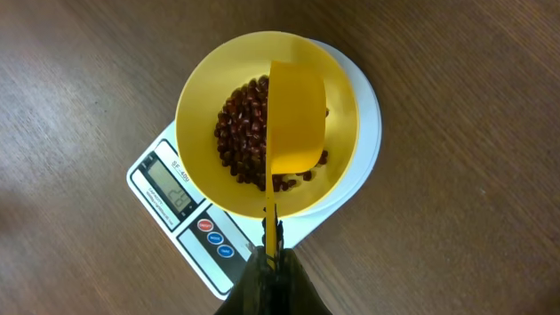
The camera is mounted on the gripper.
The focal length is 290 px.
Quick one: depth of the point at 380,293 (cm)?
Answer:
about 24.9 centimeters
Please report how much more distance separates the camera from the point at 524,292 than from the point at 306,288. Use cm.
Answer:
about 16.7 centimeters
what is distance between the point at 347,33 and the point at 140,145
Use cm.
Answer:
about 22.7 centimeters
